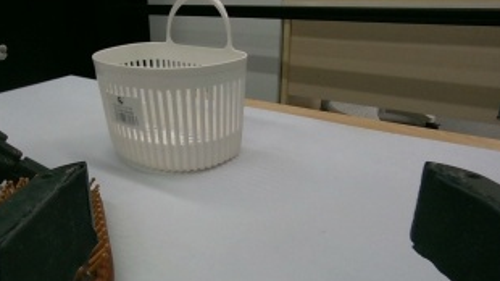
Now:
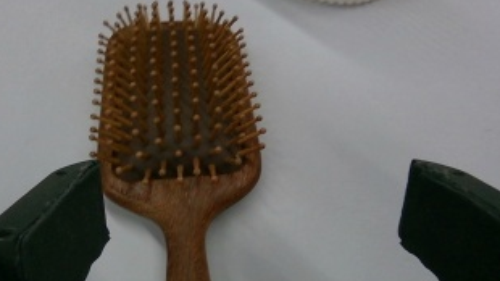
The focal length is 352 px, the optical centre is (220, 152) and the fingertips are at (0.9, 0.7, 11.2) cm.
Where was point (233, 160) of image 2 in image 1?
[80, 277]
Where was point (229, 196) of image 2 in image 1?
out of view
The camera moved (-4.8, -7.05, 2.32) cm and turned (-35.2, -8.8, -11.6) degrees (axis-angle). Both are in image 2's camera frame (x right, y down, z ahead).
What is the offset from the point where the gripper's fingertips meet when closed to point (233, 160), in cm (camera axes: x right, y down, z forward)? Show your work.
In image 1: (80, 277)
Lens distortion: small
Without the rotation = (80, 277) rotated by (35.2, 8.8, 11.6) degrees = (142, 30)
Shift in y = 30 − 160 = -130 px
Pixels from centre = 30 − 152 = -122 px
Depth = (focal length × move down − pixels from centre × move ahead) / shift = (352 × (-7.05) − (-122) × 2.32) / (-130) = (-2481.6 − (-283.04)) / (-130) = -2198.56 / (-130) = 16.9 cm
Right of the camera = (x − centre x) × depth / focal length = (233 − 220) × 16.9 / 352 = 0.6 cm
Down from the camera = (y − centre y) × depth / focal length = (160 − 152) × 16.9 / 352 = 0.4 cm
From the fingertips = (right, down, depth) − fingertips = (0.6, 0.4, 16.9) − (0.9, 0.7, 11.2) = (-0.3, -0.3, 5.7) cm
Between the fingers? no
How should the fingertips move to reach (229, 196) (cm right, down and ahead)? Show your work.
In image 1: out of view, so can't triangulate
Estimated depth ≈ 16.7 cm
Right of the camera = (x − centre x) × depth / focal length = (229 − 220) × 16.7 / 352 = 0.4 cm
Down from the camera = (y − centre y) × depth / focal length = (196 − 152) × 16.7 / 352 = 2.1 cm
From the fingertips = (right, down, depth) − fingertips = (0.4, 2.1, 16.7) − (0.9, 0.7, 11.2) = (-0.5, 1.4, 5.5) cm
Between the fingers? no
